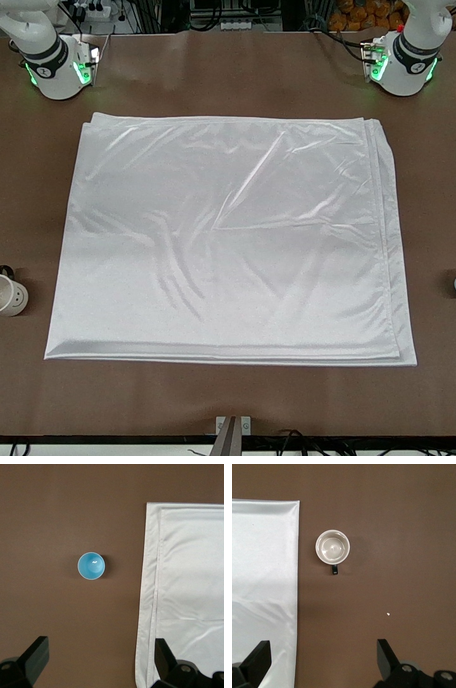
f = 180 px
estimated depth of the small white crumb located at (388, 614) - 0.612 m
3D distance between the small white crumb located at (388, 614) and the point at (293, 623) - 0.321 m
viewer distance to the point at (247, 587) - 0.587 m
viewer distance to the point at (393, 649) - 0.623 m
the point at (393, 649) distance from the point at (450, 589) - 0.279 m
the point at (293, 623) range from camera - 0.602 m
